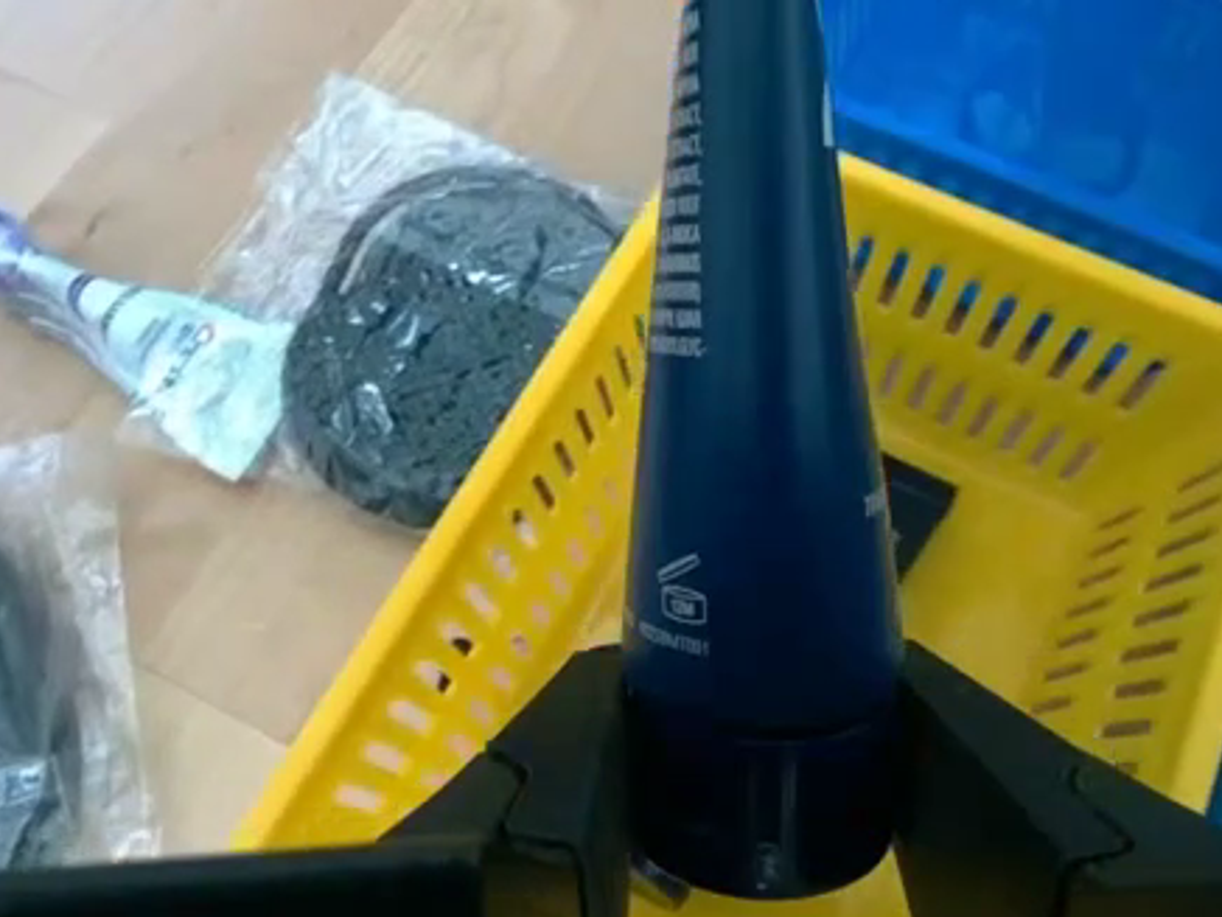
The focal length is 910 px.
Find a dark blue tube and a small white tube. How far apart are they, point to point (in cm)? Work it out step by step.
Dark blue tube: at (738, 422), depth ~ 7.7 cm
Small white tube: at (79, 281), depth ~ 19.0 cm
Gap in the image plane ~ 13.7 cm
Depth gap = 19.0 - 7.7 = 11.3 cm
Total distance = sqrt(gap in the image plane**2 + depth gap**2) = sqrt(13.7**2 + 11.3**2) = 17.8 cm
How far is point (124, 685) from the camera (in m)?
0.181
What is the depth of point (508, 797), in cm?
6.8
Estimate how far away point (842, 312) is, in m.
0.078
